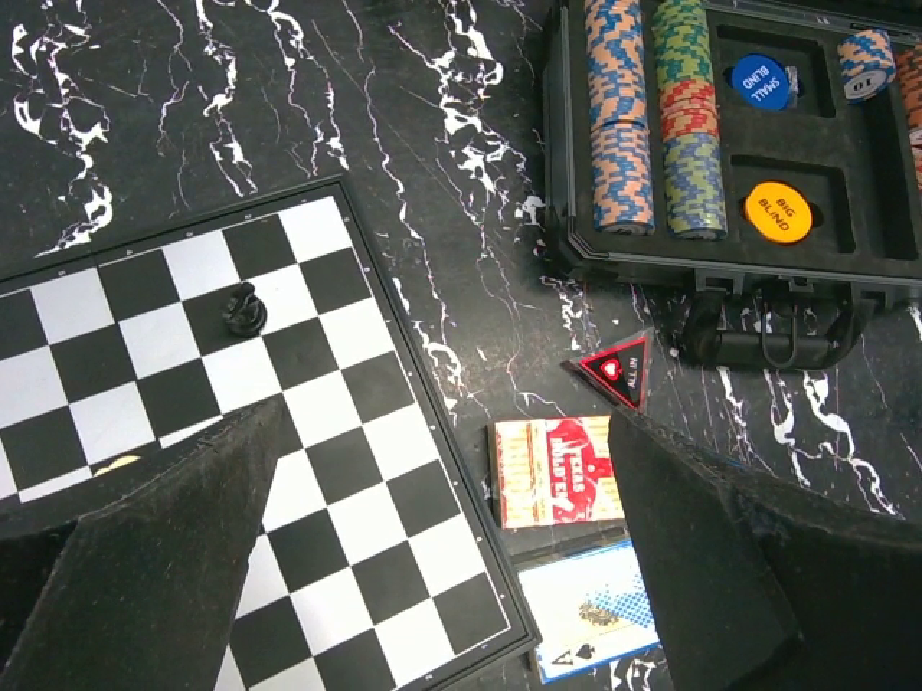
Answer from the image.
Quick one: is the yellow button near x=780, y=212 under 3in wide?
Yes
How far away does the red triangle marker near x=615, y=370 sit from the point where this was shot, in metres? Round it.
0.39m
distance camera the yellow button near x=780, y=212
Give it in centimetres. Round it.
40cm
